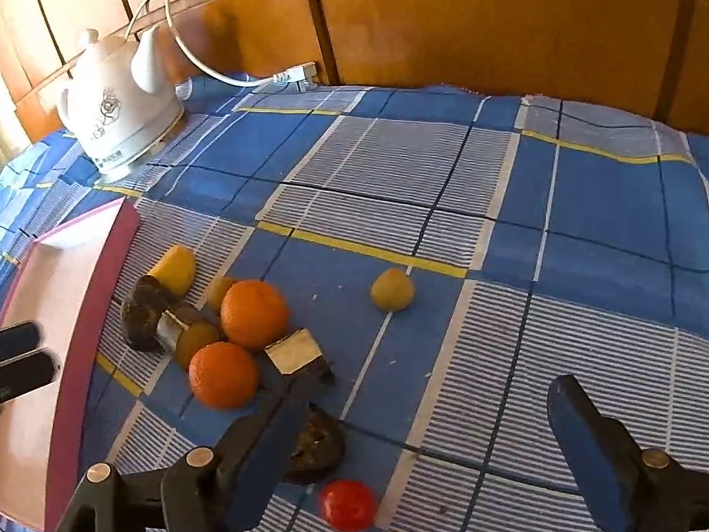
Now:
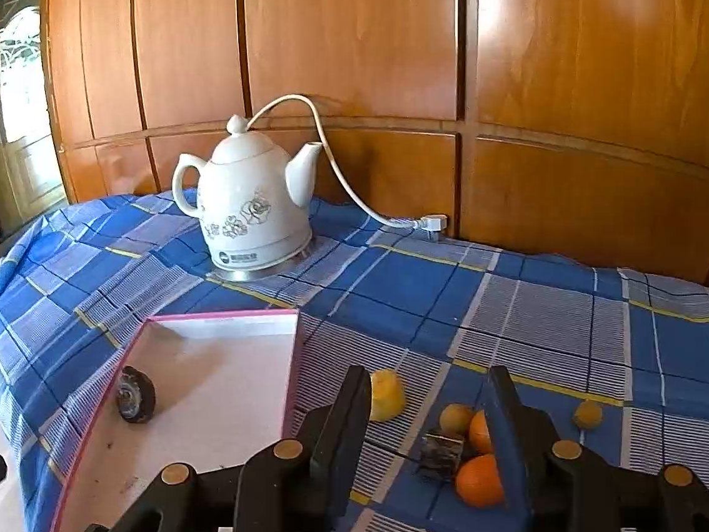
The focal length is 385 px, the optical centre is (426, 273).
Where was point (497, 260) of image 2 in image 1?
[360, 99]
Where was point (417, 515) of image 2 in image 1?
[173, 412]
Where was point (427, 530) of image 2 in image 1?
[177, 430]
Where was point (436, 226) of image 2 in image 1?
[299, 75]
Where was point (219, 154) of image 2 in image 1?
[77, 71]
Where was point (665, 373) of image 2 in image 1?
[552, 230]
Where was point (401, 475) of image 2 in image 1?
[170, 366]
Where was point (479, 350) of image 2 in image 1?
[291, 208]
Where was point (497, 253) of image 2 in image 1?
[365, 91]
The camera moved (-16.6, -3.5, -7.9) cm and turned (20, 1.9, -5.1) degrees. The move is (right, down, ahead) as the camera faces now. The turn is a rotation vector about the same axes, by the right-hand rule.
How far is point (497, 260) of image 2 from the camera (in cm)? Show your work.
Same point in image 1: (360, 99)
Lens distortion: too large to triangulate
Estimated depth ≈ 49.5 cm
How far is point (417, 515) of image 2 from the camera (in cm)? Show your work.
Same point in image 1: (173, 412)
Lens distortion: too large to triangulate
Estimated depth ≈ 22.5 cm
